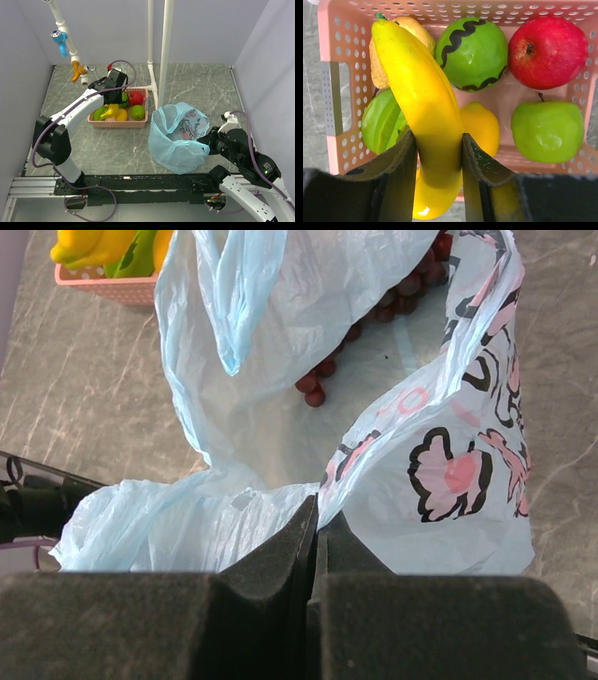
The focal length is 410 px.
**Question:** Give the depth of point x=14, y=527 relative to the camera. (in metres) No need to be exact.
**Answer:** 0.51 m.

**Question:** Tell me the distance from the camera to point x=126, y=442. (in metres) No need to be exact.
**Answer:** 0.55 m.

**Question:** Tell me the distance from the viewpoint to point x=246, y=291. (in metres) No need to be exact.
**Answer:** 0.21 m.

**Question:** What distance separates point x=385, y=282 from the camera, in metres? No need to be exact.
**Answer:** 0.28 m.

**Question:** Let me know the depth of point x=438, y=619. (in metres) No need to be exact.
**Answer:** 0.03 m.

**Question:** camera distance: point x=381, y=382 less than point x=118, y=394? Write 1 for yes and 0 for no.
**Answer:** 1

